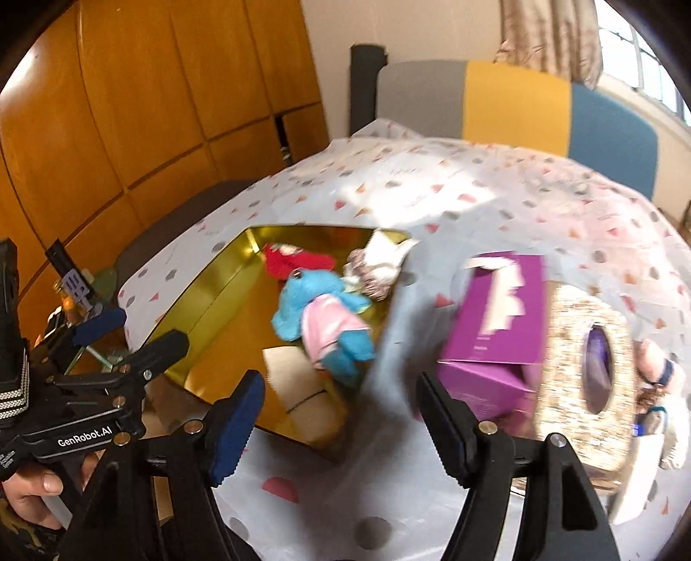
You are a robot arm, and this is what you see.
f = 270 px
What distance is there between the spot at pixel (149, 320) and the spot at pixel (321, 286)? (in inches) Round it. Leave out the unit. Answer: 14
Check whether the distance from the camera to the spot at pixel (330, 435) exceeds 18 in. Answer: No.
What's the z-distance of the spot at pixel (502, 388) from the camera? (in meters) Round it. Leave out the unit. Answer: 0.12
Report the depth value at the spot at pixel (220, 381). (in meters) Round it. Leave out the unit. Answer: 0.28
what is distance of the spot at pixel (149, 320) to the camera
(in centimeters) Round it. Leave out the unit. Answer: 39
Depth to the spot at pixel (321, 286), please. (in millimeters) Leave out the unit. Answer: 269
